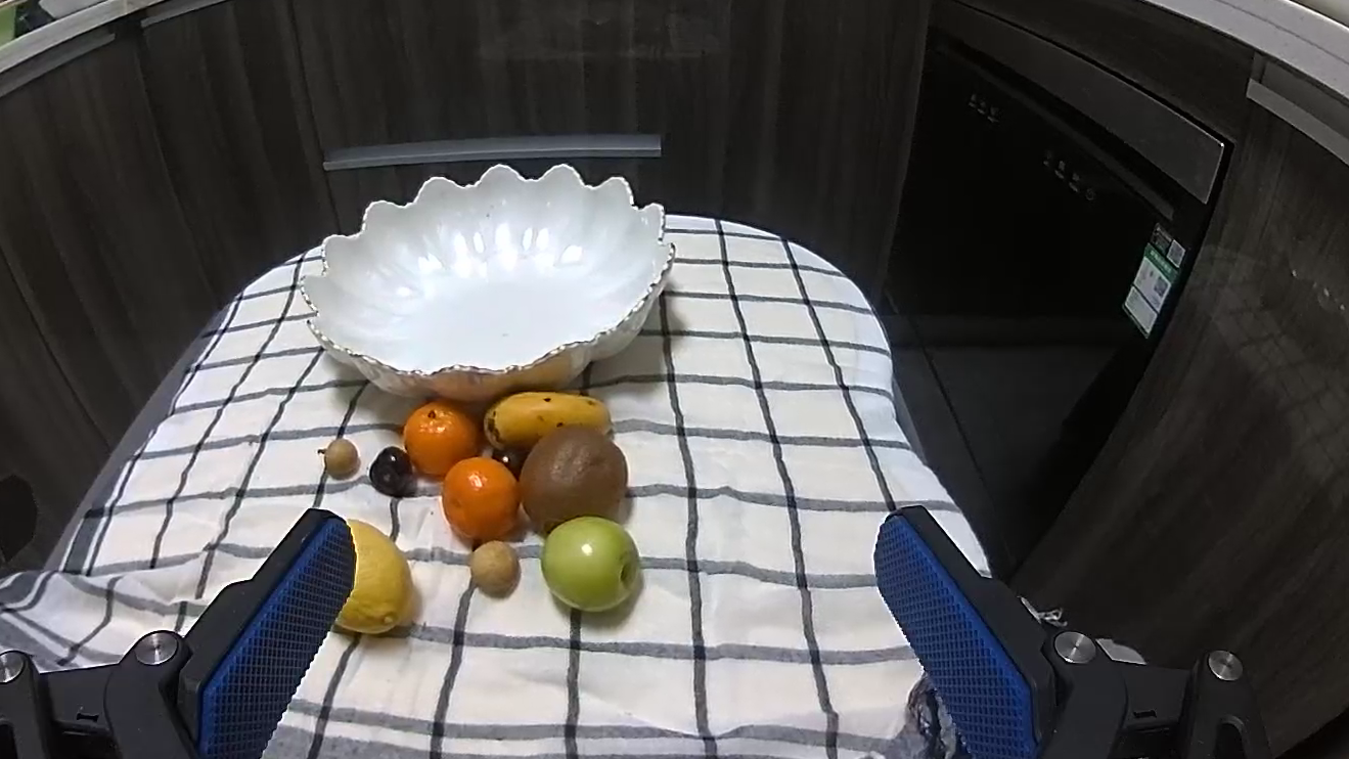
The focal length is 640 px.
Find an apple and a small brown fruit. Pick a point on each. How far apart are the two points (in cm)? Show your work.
Apple: at (592, 563), depth ~ 28.7 cm
Small brown fruit: at (495, 568), depth ~ 30.7 cm
Difference in the image plane ~ 5.2 cm
Depth difference = 30.7 - 28.7 = 2.0 cm
Straight-line distance = sqrt(difference in the image plane**2 + depth difference**2) = sqrt(5.2**2 + 2.0**2) = 5.6 cm
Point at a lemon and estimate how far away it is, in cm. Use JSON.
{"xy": [375, 591], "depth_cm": 26.8}
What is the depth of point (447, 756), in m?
0.237
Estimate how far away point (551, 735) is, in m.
0.247
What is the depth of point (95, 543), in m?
0.313
